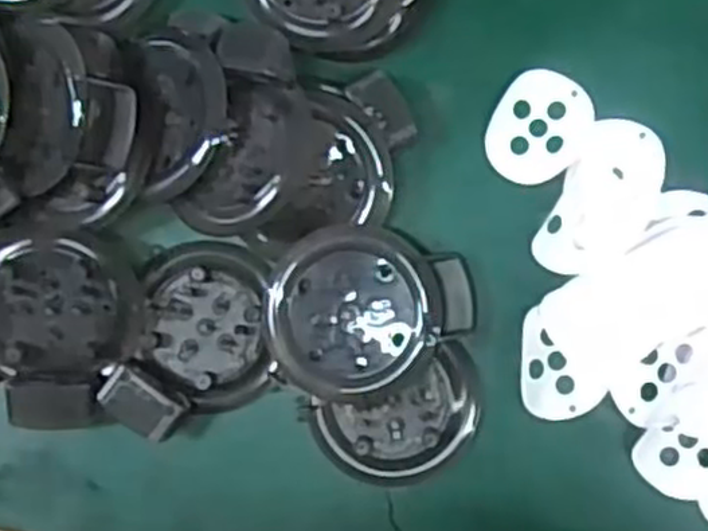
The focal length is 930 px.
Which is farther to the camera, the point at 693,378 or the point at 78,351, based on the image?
the point at 78,351

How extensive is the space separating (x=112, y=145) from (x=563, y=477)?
0.294m

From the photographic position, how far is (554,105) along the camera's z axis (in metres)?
0.496

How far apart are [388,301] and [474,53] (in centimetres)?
14.6

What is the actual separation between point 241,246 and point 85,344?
9.7 centimetres

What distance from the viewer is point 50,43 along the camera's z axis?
499mm

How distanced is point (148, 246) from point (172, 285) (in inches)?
0.95

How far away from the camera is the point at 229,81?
0.487 metres

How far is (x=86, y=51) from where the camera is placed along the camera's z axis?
1.627 feet

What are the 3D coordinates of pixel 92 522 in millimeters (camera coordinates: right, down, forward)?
(-138, 138, 526)

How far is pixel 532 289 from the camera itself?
19.30 inches

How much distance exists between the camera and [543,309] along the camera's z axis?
19.30 inches

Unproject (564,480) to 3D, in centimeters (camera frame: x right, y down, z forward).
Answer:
(11.4, 11.6, 49.5)

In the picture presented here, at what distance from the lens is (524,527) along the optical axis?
502 millimetres

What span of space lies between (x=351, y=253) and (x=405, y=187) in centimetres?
5.0

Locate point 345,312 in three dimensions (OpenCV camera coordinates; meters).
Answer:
(-0.003, 0.024, 0.485)

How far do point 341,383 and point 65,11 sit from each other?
0.247 m

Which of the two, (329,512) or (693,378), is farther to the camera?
(329,512)

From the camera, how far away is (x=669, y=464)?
0.482 metres

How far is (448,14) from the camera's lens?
51.0cm
